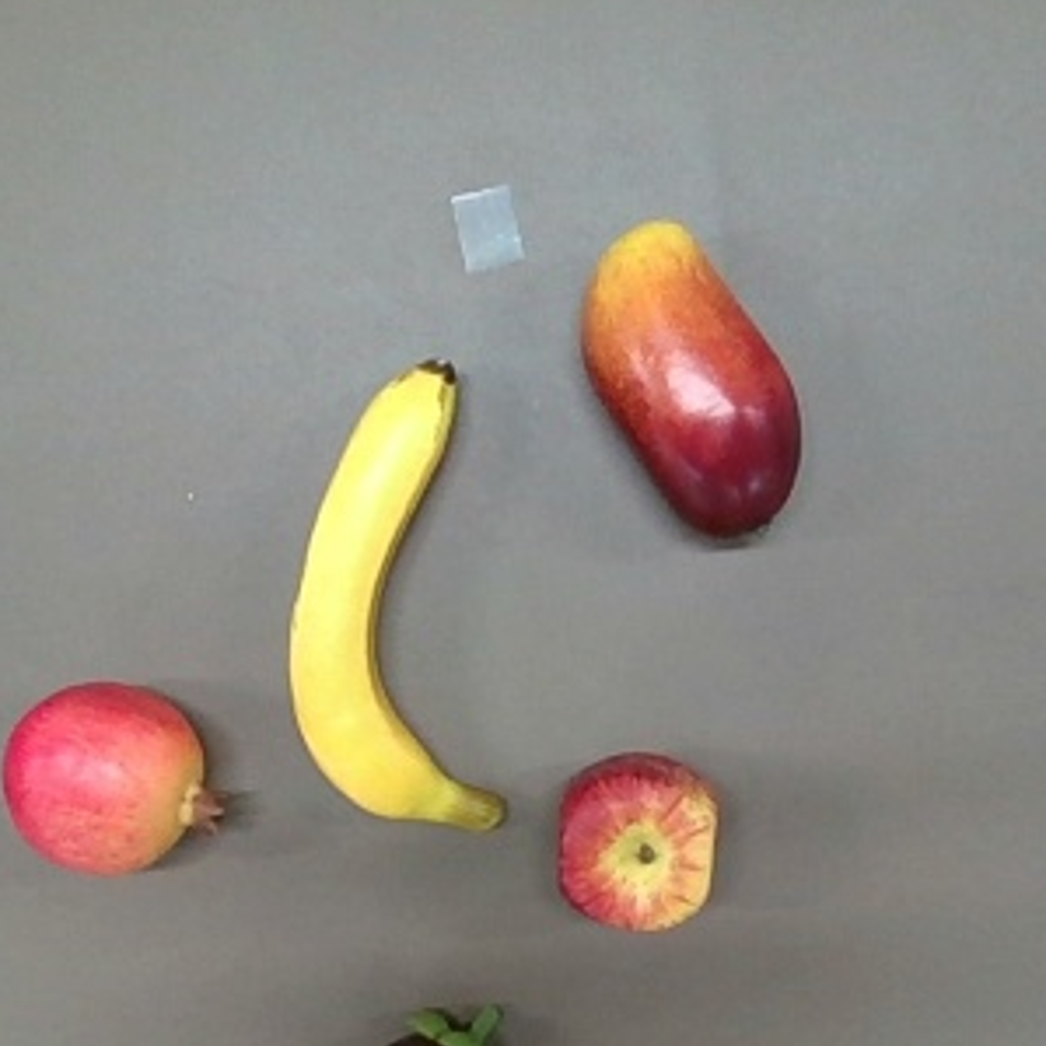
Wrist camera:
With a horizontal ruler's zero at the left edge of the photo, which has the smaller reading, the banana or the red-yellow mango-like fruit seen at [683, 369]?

the banana

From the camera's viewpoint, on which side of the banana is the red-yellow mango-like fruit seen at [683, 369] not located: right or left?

left

